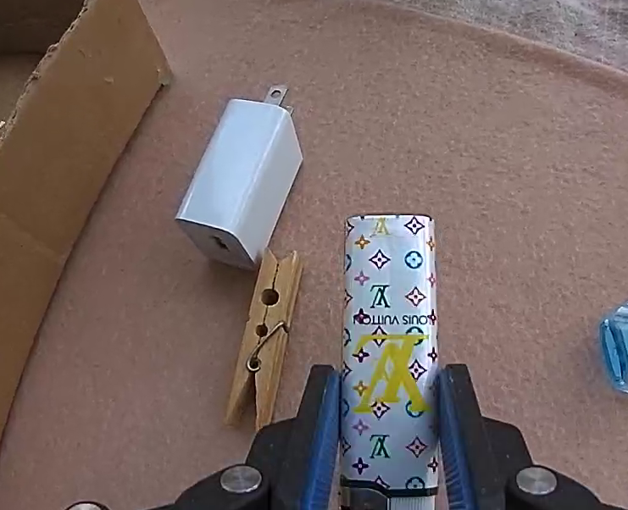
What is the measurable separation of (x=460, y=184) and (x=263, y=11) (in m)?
0.133

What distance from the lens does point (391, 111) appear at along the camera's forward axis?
0.660ft

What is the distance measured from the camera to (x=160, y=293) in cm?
18.5

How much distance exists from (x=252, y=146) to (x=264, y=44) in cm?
8.9

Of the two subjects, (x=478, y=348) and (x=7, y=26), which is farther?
(x=7, y=26)

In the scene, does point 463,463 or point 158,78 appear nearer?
point 463,463

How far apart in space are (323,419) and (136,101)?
16.7 cm

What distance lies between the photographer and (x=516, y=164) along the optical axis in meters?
0.184

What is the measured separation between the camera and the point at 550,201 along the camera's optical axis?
0.176 meters

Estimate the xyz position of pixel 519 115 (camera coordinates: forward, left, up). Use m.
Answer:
(0.192, -0.081, 0.056)

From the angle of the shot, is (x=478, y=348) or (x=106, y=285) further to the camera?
(x=106, y=285)

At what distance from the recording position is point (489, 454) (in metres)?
0.080

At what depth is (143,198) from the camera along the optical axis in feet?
0.665

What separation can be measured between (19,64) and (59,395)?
0.186 meters

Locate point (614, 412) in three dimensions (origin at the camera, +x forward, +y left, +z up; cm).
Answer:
(14.4, -9.5, -5.2)

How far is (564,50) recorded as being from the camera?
206 millimetres

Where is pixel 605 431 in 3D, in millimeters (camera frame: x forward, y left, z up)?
(142, -91, -58)

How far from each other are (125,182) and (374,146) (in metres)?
0.103

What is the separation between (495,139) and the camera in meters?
0.190

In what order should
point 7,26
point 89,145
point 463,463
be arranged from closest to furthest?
point 463,463 < point 89,145 < point 7,26

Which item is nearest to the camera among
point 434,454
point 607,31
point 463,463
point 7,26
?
point 463,463

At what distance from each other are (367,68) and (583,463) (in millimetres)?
175

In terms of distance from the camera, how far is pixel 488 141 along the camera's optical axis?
190 millimetres
